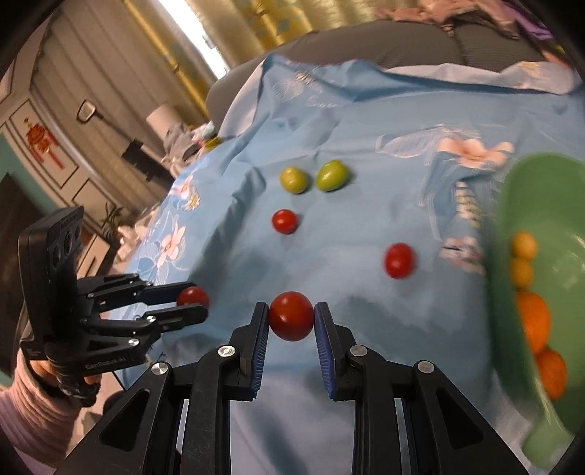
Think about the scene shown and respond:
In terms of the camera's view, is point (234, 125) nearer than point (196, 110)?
Yes

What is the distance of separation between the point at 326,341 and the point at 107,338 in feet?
0.483

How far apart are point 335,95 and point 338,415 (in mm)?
582

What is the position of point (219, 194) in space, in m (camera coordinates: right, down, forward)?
(-0.119, -0.093, 0.350)

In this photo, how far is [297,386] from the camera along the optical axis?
12.6 centimetres

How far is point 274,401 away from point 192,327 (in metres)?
0.140

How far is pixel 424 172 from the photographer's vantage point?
210mm

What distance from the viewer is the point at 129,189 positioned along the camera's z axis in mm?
1718

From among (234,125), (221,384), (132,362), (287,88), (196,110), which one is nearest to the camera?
(221,384)

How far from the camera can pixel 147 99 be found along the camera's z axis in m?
0.925

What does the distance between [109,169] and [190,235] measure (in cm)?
206.0

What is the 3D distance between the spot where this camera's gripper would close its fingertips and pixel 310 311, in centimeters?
1.5

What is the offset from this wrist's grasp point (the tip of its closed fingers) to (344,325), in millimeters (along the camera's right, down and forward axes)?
(40, 22, 38)

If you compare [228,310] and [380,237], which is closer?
[380,237]

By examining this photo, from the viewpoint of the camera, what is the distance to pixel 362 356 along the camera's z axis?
0.243 feet

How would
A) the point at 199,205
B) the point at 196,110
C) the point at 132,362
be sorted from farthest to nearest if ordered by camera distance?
1. the point at 196,110
2. the point at 199,205
3. the point at 132,362

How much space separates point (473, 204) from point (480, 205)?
1.6 cm

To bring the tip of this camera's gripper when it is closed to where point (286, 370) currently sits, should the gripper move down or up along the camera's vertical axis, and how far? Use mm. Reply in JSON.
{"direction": "down", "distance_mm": 47}

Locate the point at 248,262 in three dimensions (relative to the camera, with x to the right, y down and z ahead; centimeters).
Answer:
(-5.1, 1.4, 26.1)

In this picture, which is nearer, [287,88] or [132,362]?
[132,362]

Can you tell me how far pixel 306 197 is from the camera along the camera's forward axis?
0.938 ft

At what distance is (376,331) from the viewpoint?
0.151m

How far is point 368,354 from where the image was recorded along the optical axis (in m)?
0.075

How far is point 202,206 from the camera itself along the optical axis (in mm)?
394

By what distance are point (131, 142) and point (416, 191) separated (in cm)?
148.7

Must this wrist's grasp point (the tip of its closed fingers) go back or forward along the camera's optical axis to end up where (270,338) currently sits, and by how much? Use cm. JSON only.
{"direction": "forward", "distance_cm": 5.9}

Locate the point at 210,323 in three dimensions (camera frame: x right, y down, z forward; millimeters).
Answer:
(-88, 79, 225)
